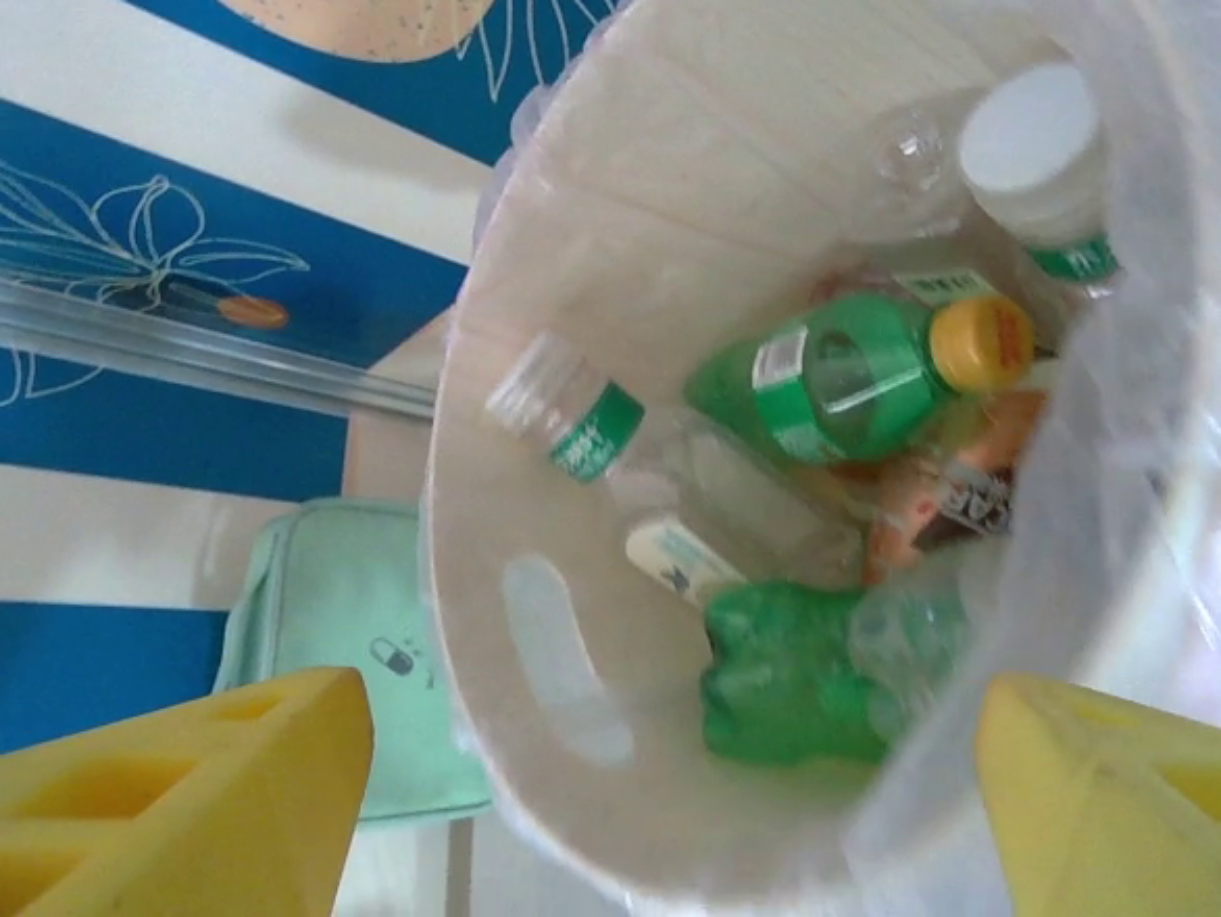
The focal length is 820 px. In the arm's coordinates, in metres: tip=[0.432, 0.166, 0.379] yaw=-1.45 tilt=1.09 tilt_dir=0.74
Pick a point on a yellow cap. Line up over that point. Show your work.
Yellow cap: pixel (982, 342)
Going straight down, the gripper lands at: (956, 711)
Offset right in the image ≈ -0.031 m (as if seen from straight overhead; perspective puts the point's pixel right of the landing spot)
Offset up in the image ≈ 0.104 m
Image right, in the arm's axes = (cos(yaw), sin(yaw)) = (cos(-1.45), sin(-1.45)) = (0.121, -0.993)
Image up, in the arm's axes = (-sin(yaw), cos(yaw)) = (0.993, 0.121)
Move = offset right × image right + offset up × image up = -0.031 × (0.121, -0.993) + 0.104 × (0.993, 0.121) = (0.100, 0.043) m
Goal = tip + move = (0.432, 0.166) + (0.100, 0.043) = (0.532, 0.209) m
Length of the move = √(0.100² + 0.043²) = 0.109 m
Already lined up (within 0.02 m)? 0.109 ≥ 0.02, so no
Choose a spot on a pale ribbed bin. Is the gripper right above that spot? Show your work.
Pale ribbed bin: pixel (626, 230)
Going straight down, the gripper lands at: (956, 711)
Offset right in the image ≈ -0.153 m
Offset up in the image ≈ 0.183 m
Image right, in the arm's axes = (cos(yaw), sin(yaw)) = (cos(-1.45), sin(-1.45)) = (0.121, -0.993)
Image up, in the arm's axes = (-sin(yaw), cos(yaw)) = (0.993, 0.121)
Move = offset right × image right + offset up × image up = -0.153 × (0.121, -0.993) + 0.183 × (0.993, 0.121) = (0.163, 0.174) m
Goal = tip + move = (0.432, 0.166) + (0.163, 0.174) = (0.595, 0.340) m
Length of the move = √(0.163² + 0.174²) = 0.238 m
Lined up (within 0.02 m)? 0.238 ≥ 0.02, so no
